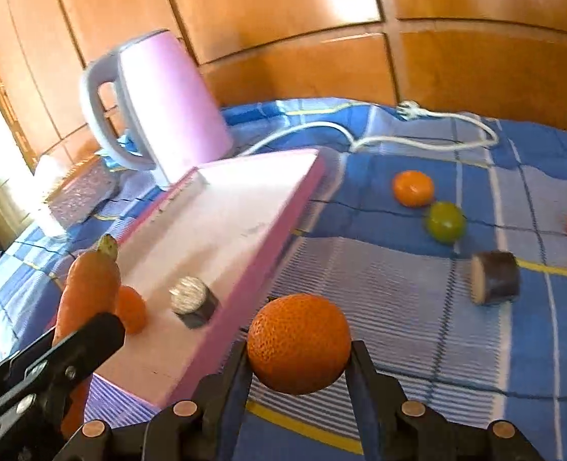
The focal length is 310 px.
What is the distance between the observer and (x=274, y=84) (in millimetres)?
535

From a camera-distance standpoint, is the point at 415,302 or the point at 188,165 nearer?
the point at 415,302

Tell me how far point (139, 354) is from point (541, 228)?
0.35m

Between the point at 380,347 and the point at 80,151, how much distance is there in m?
1.16

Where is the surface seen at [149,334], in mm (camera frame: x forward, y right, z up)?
(227, -110, -82)

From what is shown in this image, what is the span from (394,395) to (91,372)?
0.12m

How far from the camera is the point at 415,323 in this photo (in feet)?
0.58

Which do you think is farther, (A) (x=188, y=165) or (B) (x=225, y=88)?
(B) (x=225, y=88)

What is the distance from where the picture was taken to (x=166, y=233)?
0.35 metres

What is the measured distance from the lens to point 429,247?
230mm

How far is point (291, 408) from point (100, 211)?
548mm

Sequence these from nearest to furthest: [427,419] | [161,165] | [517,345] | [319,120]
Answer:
[427,419], [517,345], [161,165], [319,120]

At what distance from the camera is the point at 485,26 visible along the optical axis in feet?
1.03

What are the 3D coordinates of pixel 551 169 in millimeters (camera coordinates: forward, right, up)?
(259, 308, 82)

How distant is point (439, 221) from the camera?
0.22 meters

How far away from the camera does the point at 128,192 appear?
55.2cm

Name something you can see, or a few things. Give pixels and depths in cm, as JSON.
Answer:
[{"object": "carrot", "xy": [88, 286], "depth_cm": 12.8}, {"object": "green fruit", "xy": [445, 222], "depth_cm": 21.8}]

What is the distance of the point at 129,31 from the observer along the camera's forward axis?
1.822 feet
